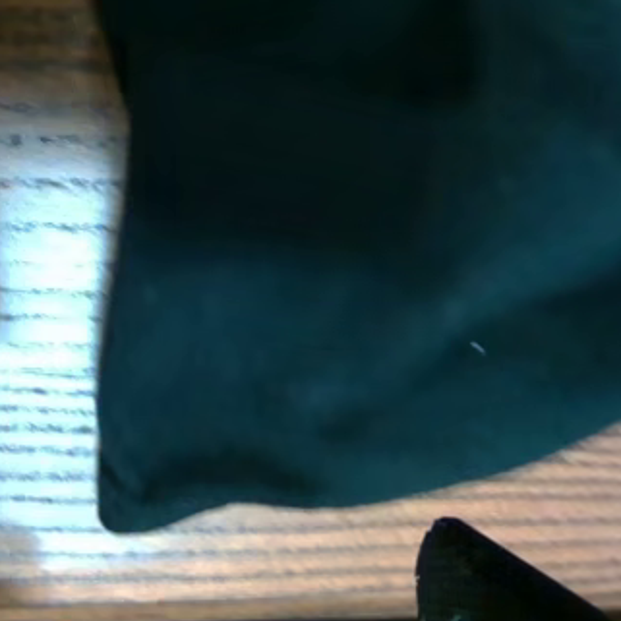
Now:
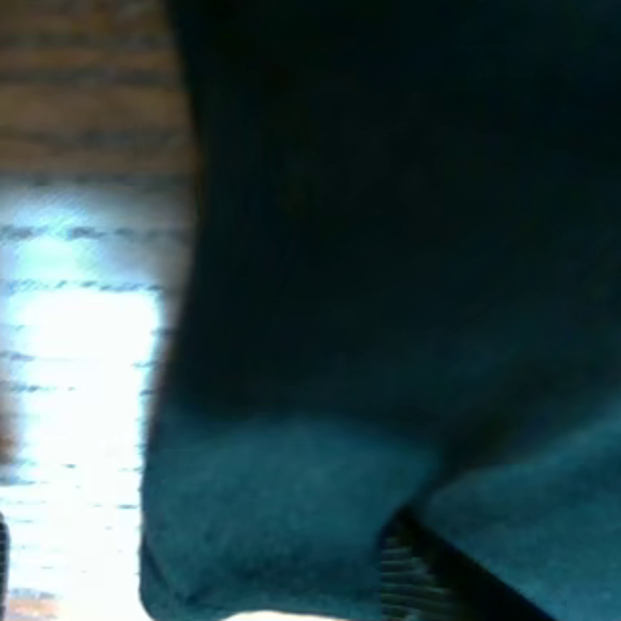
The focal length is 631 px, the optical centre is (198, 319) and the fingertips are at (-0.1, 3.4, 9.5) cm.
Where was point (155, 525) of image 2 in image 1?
[107, 431]
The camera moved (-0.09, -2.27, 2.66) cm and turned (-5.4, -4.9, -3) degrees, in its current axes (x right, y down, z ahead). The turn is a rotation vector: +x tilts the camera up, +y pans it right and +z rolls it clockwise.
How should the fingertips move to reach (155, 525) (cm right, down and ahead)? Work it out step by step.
Same point in image 1: (107, 431)
Lens distortion: small
Corrected for the turn = (107, 431) rotated by (5.4, 4.9, 3) degrees = (158, 366)
Parallax in y = 366 - 525 = -159 px
Pixels from centre = 366 - 319 = 47 px
Depth = (focal length * move down - pixels from centre * move ahead) / parallax = (631 * (-2.27) - 47 * 2.66) / (-159) = (-1432.37 - 125.02) / (-159) = -1557.39 / (-159) = 9.8 cm
Right of the camera = (x - centre x) * depth / focal length = (155 - 198) * 9.8 / 631 = -0.7 cm
Down from the camera = (y - centre y) * depth / focal length = (525 - 319) * 9.8 / 631 = 3.2 cm
Offset = (right, down, depth) - fingertips = (-0.7, 3.2, 9.8) - (-0.1, 3.4, 9.5) = (-0.6, -0.2, 0.3) cm
If I closed now, would that point be between the fingertips? yes
